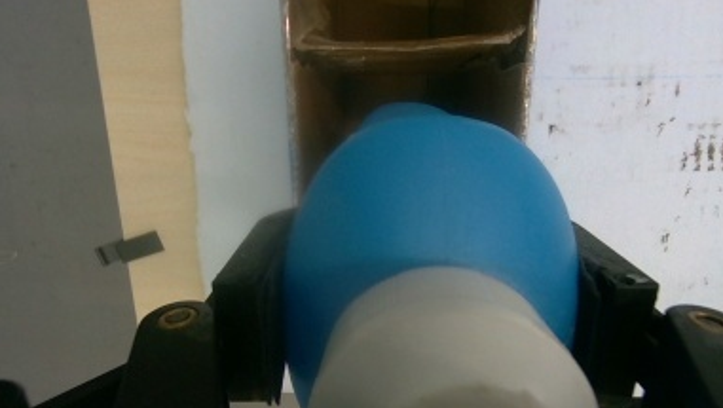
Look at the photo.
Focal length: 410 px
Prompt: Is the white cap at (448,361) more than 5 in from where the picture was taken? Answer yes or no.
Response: no

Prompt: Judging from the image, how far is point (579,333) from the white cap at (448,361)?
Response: 4.6 cm

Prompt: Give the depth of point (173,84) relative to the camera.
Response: 34.6 cm

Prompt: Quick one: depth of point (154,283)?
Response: 39.0 cm

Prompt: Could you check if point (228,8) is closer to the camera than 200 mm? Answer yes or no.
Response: no

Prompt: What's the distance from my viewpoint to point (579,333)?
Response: 8.3 cm

